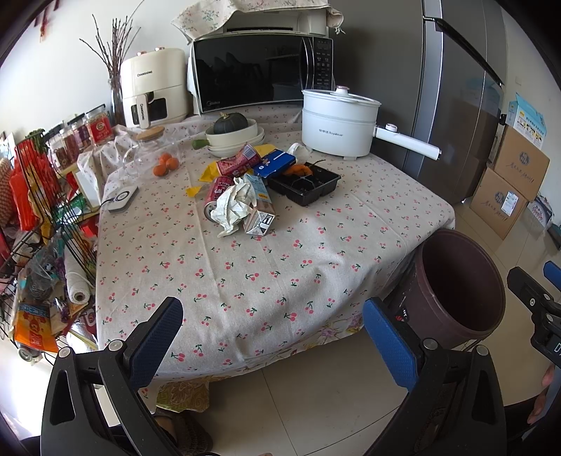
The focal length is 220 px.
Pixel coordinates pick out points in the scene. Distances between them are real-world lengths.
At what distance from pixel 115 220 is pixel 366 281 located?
53.1 centimetres

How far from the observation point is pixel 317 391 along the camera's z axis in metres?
0.417

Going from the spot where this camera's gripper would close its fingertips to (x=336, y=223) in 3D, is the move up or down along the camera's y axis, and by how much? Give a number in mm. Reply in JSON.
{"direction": "up", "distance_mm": 57}

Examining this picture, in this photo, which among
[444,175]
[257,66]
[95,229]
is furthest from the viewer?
[95,229]

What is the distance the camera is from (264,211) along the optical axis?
1.077 feet

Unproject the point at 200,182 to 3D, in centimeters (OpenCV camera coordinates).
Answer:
(-18.1, -13.2, 49.3)

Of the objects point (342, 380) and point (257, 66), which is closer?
point (342, 380)

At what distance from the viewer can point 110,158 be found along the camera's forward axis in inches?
21.86

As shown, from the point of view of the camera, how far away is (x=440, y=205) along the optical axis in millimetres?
411

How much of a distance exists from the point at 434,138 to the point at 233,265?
719 millimetres

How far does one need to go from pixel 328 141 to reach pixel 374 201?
241 mm

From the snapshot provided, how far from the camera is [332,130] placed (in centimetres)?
52.1

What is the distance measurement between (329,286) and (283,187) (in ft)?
0.670

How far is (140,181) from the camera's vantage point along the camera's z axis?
52.0 cm

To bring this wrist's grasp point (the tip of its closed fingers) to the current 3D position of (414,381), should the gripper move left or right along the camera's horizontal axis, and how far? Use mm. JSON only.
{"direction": "right", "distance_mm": 49}

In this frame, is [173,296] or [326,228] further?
[326,228]

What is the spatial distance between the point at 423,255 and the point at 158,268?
49.4 centimetres

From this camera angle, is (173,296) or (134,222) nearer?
(173,296)

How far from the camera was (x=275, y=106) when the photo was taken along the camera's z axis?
670 millimetres

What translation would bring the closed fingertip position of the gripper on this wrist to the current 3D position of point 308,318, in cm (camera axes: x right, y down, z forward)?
(4.7, 7.9, 15.1)

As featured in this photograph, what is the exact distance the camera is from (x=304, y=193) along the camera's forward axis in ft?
1.208

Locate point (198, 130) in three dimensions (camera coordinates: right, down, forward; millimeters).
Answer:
(-255, -357, 632)

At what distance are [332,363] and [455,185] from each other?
3.299 feet

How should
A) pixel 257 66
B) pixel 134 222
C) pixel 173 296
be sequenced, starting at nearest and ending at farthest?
pixel 173 296 → pixel 134 222 → pixel 257 66

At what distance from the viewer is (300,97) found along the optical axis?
635mm

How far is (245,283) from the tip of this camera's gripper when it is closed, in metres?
0.171

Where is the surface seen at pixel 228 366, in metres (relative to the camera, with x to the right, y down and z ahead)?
(-0.065, 0.182, 0.259)
